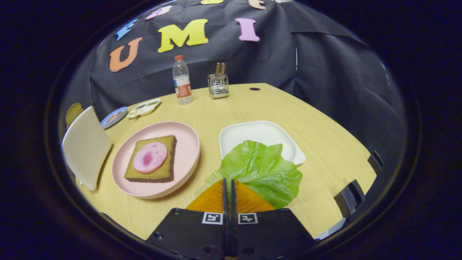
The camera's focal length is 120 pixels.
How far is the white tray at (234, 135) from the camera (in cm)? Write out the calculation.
Actual span ~ 15.5 cm
Edges: (218, 137), (297, 144)
Span in the image = sqrt((297 - 218)**2 + (144 - 137)**2) = 79 px
Depth = focal length * actual span / span in the image = 120 * 15.5 / 79 = 23.5 cm
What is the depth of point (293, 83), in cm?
82.9
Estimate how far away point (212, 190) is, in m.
0.110
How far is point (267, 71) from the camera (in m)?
0.773
